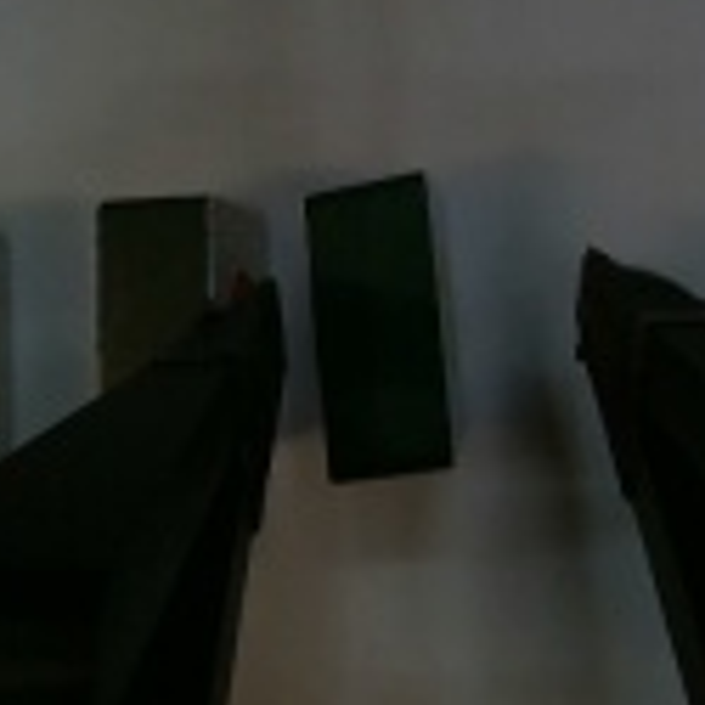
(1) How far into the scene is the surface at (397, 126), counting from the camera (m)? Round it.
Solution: Roughly 0.18 m.
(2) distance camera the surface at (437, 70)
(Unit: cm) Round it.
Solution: Roughly 18 cm.
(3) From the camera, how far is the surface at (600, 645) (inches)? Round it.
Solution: Roughly 7 in.
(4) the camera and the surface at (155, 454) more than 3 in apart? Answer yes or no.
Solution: Yes.
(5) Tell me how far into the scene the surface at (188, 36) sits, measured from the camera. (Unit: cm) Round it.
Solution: Roughly 19 cm.
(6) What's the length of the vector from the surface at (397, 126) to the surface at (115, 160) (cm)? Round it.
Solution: Roughly 6 cm.
